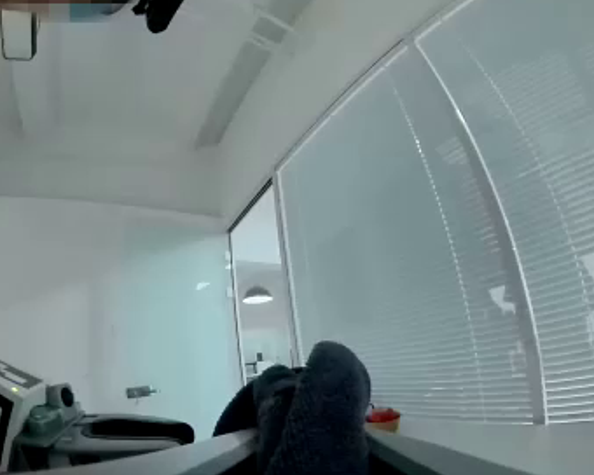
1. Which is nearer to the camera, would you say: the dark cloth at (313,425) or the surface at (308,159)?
The dark cloth at (313,425).
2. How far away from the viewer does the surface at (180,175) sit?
2.542 m.
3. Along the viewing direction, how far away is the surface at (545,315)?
0.491 m.
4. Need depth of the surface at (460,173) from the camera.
0.792 m.
